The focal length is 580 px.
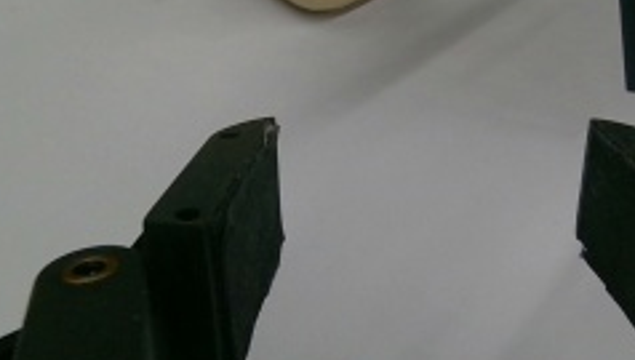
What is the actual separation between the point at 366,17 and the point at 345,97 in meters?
0.061

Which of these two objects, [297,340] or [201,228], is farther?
[297,340]

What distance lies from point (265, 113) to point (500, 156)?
101 millimetres

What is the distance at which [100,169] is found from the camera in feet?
0.750

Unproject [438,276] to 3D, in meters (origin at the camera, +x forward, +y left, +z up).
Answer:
(0.202, -0.043, -0.034)

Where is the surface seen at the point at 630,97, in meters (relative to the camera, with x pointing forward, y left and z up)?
(0.263, -0.153, 0.040)

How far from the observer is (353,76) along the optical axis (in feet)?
0.871

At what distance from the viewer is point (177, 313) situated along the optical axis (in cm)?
7.6

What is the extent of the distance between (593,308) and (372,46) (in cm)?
15.6

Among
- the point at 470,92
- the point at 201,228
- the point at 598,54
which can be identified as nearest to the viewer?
the point at 201,228

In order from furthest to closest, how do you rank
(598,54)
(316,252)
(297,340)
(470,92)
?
(598,54), (470,92), (316,252), (297,340)

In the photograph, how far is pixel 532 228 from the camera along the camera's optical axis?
215mm

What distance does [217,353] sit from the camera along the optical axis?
75 millimetres

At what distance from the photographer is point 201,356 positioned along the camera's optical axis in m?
0.076

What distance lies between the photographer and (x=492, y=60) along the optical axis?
0.907ft

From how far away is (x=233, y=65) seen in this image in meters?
0.268

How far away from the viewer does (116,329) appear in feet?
0.212

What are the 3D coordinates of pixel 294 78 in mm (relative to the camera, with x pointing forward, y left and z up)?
(263, 9, 46)

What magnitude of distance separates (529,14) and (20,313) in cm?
26.8

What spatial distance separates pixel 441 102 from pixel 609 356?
126mm

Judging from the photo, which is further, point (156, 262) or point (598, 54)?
point (598, 54)

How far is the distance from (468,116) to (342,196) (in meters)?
0.073

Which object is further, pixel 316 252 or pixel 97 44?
pixel 97 44
